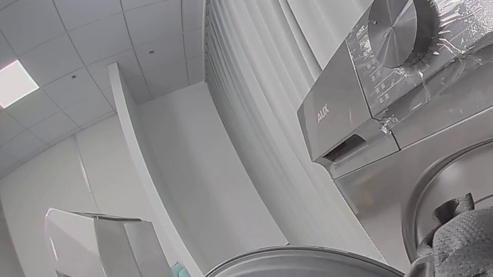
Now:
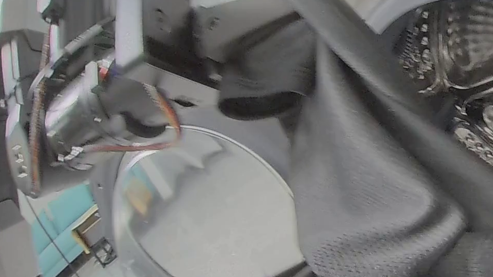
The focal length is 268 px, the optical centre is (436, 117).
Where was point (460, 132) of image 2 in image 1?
out of view
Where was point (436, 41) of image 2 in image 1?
hidden
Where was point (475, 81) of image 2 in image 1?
out of view
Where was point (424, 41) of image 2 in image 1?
hidden
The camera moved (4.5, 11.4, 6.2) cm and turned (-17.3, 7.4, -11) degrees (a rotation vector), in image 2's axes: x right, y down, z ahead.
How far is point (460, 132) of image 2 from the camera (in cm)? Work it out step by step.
Match in image 1: out of view, so can't triangulate
Depth: about 59.6 cm
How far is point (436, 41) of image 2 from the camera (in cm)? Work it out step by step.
Match in image 1: hidden, so can't triangulate
Depth: about 55.1 cm
